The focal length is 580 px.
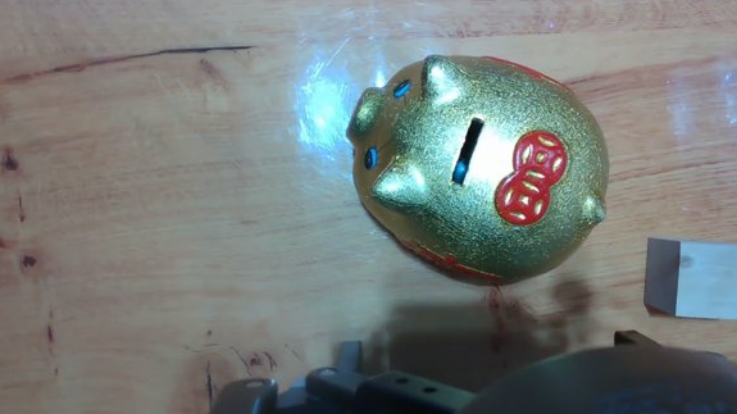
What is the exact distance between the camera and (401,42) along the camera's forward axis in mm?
424

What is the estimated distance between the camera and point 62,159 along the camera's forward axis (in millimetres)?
433

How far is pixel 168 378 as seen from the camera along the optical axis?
0.435m

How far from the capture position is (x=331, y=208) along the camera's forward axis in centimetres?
42.8

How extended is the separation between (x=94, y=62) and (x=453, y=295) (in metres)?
0.314

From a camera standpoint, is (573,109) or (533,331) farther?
(533,331)

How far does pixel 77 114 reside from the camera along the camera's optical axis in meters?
0.432

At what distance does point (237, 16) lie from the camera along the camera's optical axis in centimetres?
42.7

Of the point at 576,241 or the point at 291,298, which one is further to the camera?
the point at 291,298

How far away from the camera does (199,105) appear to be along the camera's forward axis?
42.9 cm

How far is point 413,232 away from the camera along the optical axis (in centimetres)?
33.9

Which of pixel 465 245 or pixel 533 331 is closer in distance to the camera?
pixel 465 245

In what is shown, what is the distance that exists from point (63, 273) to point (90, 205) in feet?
0.177

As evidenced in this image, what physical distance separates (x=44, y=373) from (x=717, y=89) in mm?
537

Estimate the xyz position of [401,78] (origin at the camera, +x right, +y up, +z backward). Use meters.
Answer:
(0.020, 0.079, -0.355)

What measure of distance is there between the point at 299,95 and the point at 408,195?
0.154m

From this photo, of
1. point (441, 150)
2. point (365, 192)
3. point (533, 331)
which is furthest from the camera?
point (533, 331)

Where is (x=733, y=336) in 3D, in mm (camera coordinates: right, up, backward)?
(270, -96, -422)

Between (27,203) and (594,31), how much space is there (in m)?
0.433

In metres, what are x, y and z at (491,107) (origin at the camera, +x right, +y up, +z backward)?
(0.066, 0.053, -0.308)

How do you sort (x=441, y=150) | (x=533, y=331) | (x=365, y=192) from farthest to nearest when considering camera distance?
(x=533, y=331)
(x=365, y=192)
(x=441, y=150)

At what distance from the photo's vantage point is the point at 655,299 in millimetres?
404

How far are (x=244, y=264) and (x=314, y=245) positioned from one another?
0.054 meters
